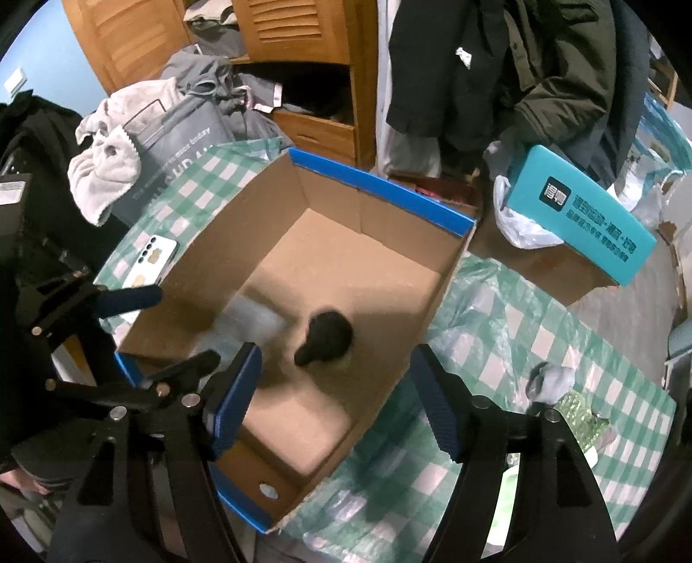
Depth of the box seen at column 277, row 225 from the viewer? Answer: 34.3 centimetres.
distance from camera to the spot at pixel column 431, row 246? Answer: 27.1 centimetres.
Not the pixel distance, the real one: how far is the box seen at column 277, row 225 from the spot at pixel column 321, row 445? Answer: 27.3 centimetres.
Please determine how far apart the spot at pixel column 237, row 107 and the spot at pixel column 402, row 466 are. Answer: 103.1 centimetres.
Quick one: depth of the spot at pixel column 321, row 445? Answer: 24.3 centimetres.
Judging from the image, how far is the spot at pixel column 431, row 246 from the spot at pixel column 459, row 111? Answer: 33.5 centimetres.
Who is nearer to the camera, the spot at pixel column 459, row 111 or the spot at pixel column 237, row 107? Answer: The spot at pixel column 459, row 111.
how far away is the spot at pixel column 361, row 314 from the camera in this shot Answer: 30.2 centimetres.
